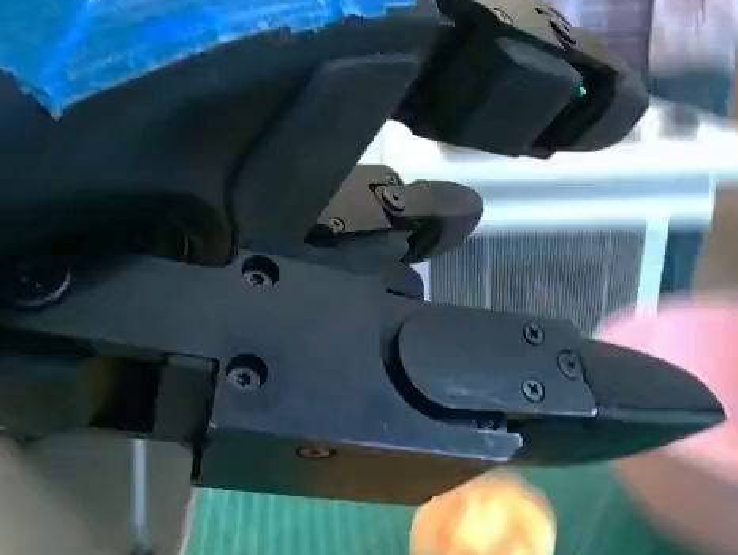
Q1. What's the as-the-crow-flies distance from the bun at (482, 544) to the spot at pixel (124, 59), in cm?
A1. 28cm

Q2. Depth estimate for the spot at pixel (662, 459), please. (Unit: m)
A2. 0.29m

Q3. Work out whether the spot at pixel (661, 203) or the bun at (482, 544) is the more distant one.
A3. the spot at pixel (661, 203)

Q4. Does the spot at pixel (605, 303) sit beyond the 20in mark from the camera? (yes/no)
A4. yes

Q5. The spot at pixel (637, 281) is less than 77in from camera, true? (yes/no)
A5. yes

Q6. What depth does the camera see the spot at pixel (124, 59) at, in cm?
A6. 5cm

